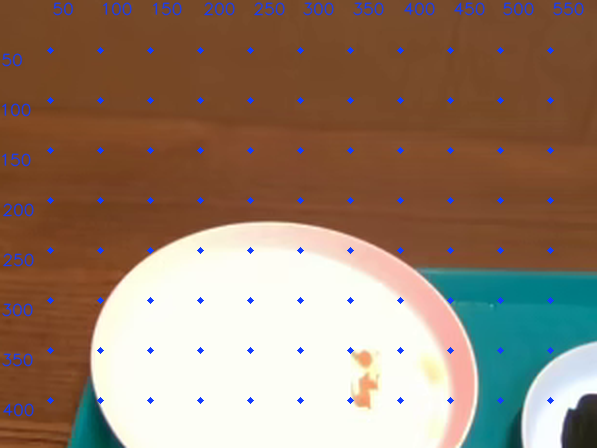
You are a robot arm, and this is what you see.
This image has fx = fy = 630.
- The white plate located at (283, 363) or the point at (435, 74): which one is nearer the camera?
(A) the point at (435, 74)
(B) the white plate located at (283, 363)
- B
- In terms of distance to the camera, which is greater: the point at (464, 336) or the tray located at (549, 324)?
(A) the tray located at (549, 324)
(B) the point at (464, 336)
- A
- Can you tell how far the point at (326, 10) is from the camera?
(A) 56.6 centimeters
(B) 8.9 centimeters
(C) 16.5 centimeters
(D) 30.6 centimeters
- A
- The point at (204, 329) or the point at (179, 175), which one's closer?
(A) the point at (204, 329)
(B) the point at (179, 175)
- A
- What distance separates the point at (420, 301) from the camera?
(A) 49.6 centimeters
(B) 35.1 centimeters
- B
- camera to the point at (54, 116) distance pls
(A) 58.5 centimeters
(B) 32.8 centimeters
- A
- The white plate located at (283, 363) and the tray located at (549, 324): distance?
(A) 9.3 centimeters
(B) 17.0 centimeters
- B
